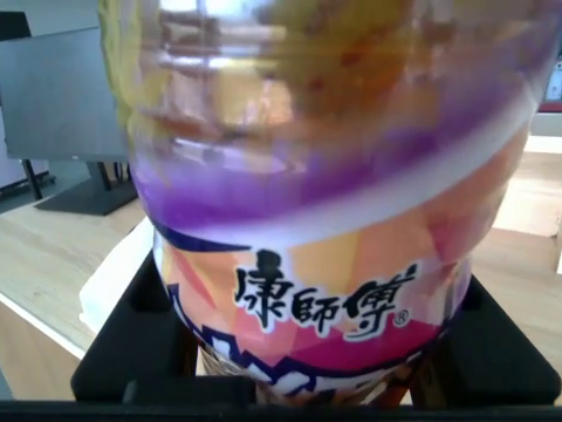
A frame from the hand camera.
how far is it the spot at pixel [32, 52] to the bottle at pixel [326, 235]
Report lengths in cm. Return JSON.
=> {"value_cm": 104.7}
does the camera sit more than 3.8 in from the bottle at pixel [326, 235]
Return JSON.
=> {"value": false}
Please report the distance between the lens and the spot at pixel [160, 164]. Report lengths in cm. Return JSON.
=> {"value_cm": 6.2}
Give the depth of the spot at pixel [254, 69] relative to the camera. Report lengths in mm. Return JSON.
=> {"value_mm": 50}
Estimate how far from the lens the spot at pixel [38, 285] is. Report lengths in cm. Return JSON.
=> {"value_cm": 62.1}
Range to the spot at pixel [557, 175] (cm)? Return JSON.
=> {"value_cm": 56.2}
